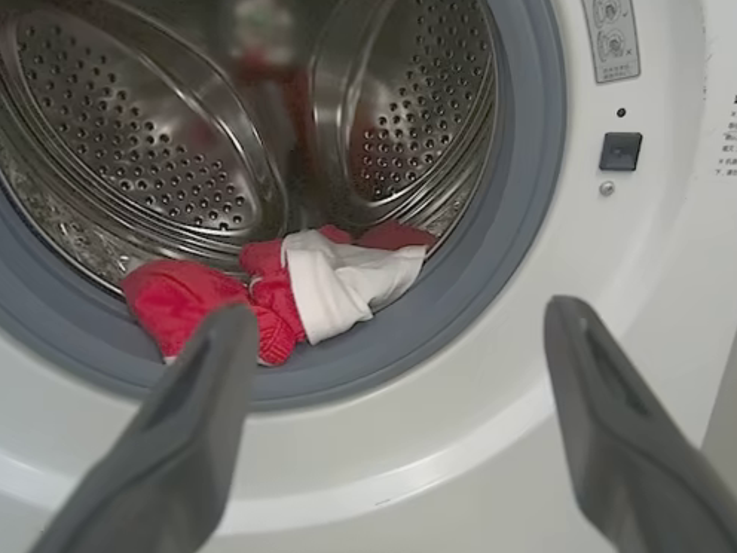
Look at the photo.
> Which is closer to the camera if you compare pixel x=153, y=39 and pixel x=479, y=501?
pixel x=479, y=501
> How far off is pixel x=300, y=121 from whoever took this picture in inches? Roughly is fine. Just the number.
28
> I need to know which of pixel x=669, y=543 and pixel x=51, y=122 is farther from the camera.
pixel x=51, y=122
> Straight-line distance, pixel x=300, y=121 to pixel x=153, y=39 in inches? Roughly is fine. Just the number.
6
